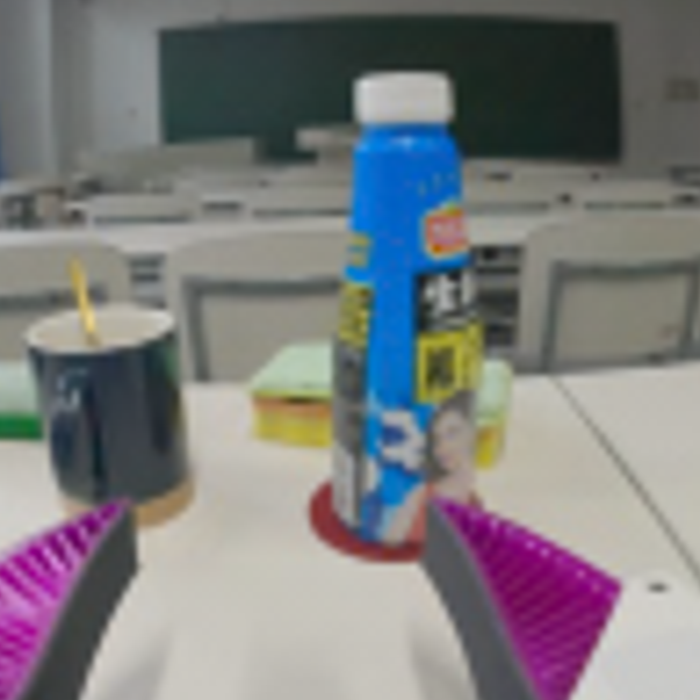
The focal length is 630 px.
Q: Does the spot at pixel 169,566 appear closer to the camera than the spot at pixel 422,645 in this picture? Reply YES or NO.
A: NO.
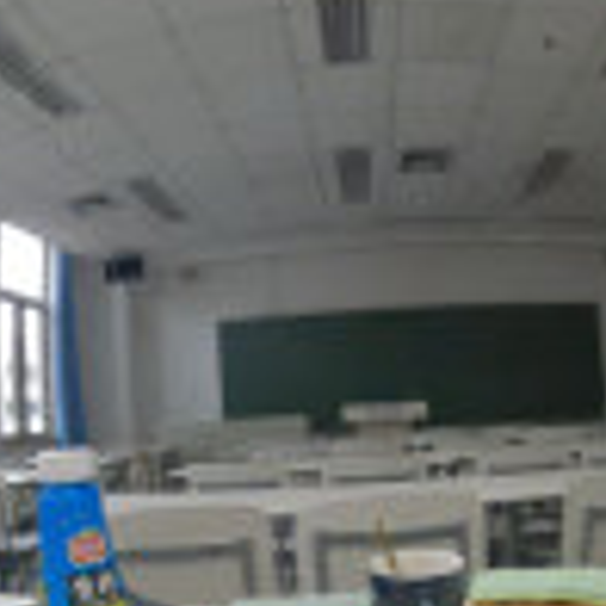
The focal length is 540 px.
Q: Does the spot at pixel 64,89 appear closer to the camera than the spot at pixel 114,386 in this picture? Reply YES or NO.
A: YES.
